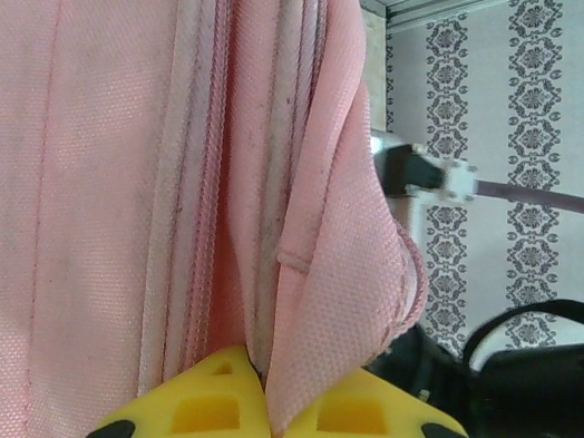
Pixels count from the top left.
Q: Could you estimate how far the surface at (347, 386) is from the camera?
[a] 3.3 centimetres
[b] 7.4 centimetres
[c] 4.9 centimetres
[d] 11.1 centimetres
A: b
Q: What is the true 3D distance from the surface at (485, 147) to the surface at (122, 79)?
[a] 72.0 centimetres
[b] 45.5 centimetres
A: a
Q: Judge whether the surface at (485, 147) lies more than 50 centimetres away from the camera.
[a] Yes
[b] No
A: a
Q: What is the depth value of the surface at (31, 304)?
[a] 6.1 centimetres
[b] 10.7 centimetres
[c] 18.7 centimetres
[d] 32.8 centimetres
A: b
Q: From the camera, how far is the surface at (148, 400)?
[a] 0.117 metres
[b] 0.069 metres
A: b
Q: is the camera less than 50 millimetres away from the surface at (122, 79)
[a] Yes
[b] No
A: b
